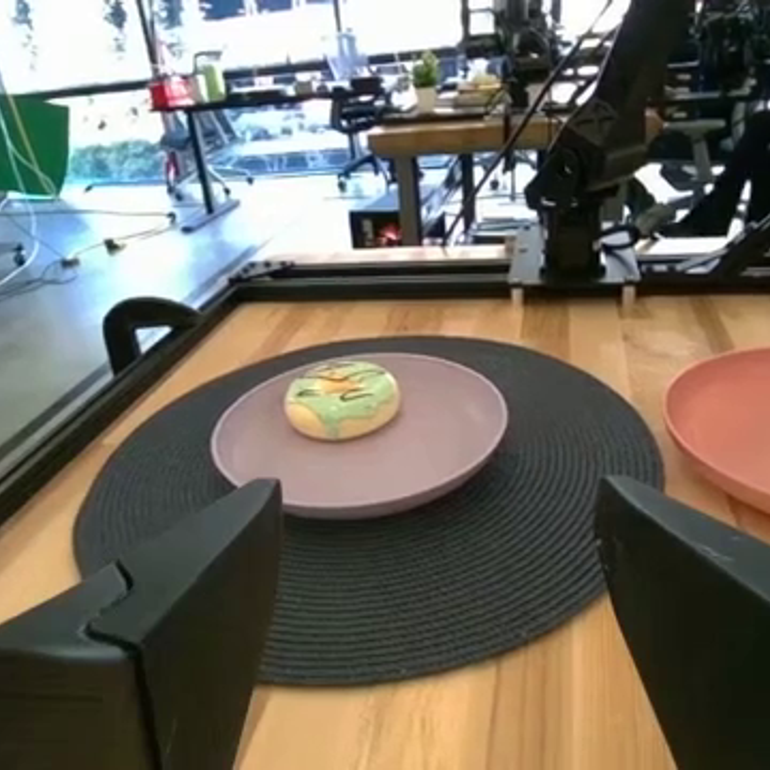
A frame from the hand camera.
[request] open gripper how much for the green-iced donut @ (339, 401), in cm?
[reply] 8.1 centimeters
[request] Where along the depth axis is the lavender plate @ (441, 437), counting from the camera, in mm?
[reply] 473 millimeters
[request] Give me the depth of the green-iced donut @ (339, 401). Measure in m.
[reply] 0.478 meters
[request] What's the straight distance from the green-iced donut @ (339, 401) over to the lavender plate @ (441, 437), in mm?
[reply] 75 millimeters
